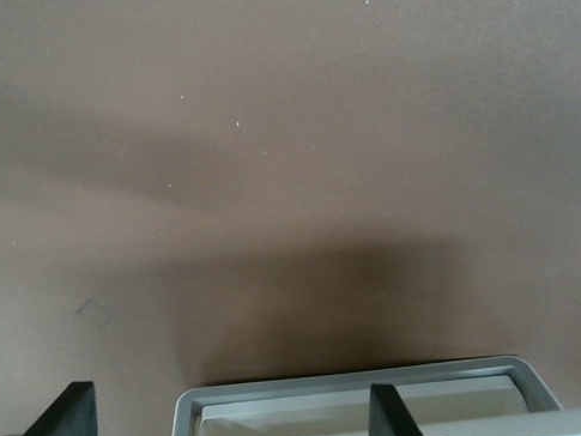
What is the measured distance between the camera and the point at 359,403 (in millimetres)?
364

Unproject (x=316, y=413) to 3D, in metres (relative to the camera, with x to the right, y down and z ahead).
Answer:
(0.021, 0.157, 0.368)

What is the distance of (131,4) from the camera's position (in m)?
0.241

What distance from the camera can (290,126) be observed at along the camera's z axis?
0.280 metres

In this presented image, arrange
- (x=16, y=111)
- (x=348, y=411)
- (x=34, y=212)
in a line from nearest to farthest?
(x=16, y=111) < (x=34, y=212) < (x=348, y=411)

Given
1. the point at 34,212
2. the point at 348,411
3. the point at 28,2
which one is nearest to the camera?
the point at 28,2

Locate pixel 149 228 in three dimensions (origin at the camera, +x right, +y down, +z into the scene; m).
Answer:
(-0.095, 0.007, 0.307)

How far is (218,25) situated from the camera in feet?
0.820

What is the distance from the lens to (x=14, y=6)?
237 mm

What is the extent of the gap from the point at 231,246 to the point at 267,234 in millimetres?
26

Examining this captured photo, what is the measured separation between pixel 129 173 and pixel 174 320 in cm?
12.3

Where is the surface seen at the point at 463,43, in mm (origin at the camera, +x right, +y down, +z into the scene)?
(95, -96, 264)

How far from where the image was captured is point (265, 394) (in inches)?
14.45

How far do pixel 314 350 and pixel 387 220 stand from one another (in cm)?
12.7

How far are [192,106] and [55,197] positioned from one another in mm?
110

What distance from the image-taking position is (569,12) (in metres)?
0.260

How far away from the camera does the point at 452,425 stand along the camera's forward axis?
224mm

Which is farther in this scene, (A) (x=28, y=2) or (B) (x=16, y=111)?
(B) (x=16, y=111)

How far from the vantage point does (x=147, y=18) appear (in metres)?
0.245

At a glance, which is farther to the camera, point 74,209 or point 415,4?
point 74,209

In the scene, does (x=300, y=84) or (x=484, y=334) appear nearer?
(x=300, y=84)

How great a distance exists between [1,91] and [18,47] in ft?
0.094

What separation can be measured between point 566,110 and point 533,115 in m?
0.019
